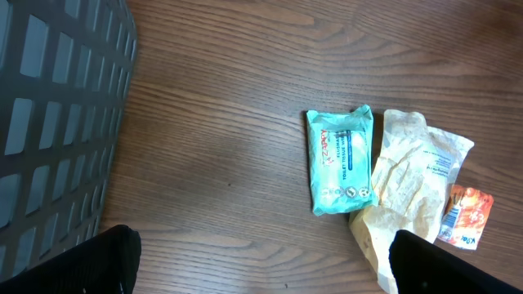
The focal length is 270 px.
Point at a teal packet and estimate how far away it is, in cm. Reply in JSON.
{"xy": [340, 131], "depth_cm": 30.6}
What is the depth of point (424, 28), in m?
0.333
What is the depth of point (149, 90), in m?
0.303
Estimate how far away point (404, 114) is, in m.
0.309
